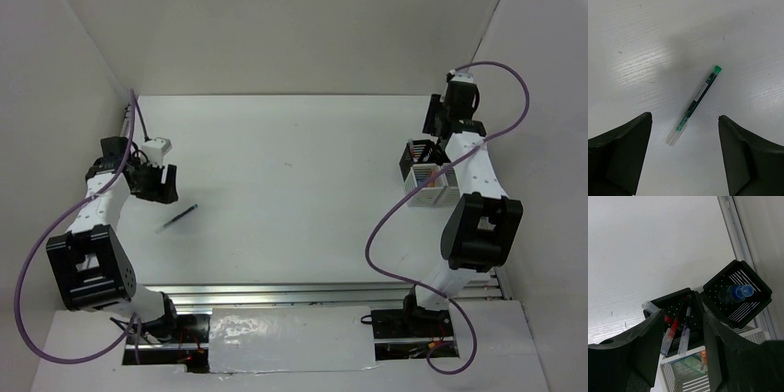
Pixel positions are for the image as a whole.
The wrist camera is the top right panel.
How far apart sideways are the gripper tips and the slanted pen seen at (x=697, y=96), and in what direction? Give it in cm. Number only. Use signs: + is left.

-1.5

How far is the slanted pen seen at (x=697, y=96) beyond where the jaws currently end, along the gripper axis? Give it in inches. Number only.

2.7

